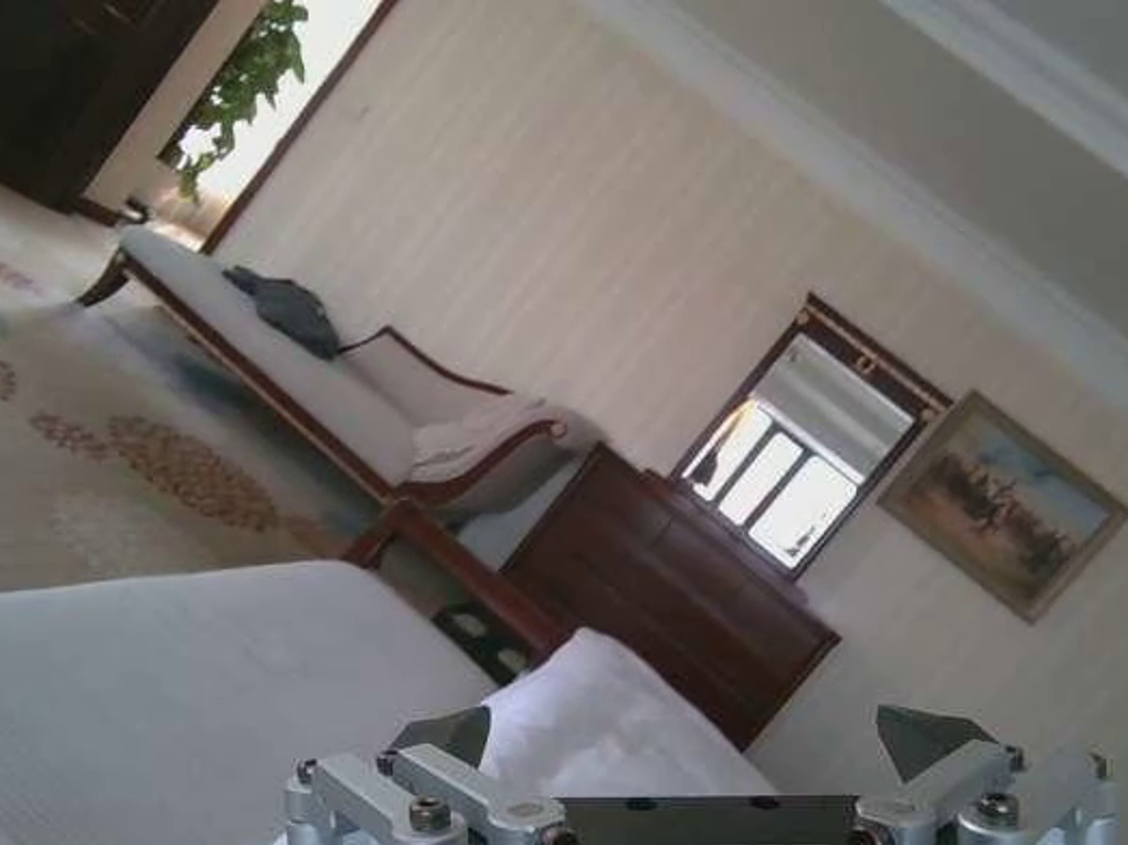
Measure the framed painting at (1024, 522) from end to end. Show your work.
True span ≈ 79.9 cm
Endpoints: (925, 445), (1081, 567)
Apparent span = √((1081 − 925)² + (567 − 445)²) = 198 px
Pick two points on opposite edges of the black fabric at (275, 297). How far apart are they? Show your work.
True span ≈ 55.9 cm
Endpoints: (231, 268), (342, 343)
Apparent span = √((342 − 231)² + (343 − 268)²) = 134 px
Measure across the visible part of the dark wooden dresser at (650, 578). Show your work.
True span ≈ 113.5 cm
Endpoints: (555, 504), (793, 690)
Apparent span = √((793 − 555)² + (690 − 504)²) = 302 px
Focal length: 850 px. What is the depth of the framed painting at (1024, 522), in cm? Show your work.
Depth = focal length × true span ÷ apparent span = 850 × 79.9 ÷ 198 = 343.0 cm
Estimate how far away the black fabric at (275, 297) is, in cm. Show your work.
Depth = focal length × true span ÷ apparent span = 850 × 55.9 ÷ 134 = 354.6 cm
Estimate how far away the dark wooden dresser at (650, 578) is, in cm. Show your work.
Depth = focal length × true span ÷ apparent span = 850 × 113.5 ÷ 302 = 319.5 cm
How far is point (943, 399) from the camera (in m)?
3.497
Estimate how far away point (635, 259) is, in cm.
369.5
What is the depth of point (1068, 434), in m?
3.461
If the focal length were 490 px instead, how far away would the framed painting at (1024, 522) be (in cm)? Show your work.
Depth = focal length × true span ÷ apparent span = 490 × 79.9 ÷ 198 = 197.7 cm
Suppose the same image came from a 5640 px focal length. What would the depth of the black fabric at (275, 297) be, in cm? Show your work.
Depth = focal length × true span ÷ apparent span = 5640 × 55.9 ÷ 134 = 2352.8 cm
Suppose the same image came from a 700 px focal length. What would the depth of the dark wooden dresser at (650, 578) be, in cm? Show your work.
Depth = focal length × true span ÷ apparent span = 700 × 113.5 ÷ 302 = 263.1 cm
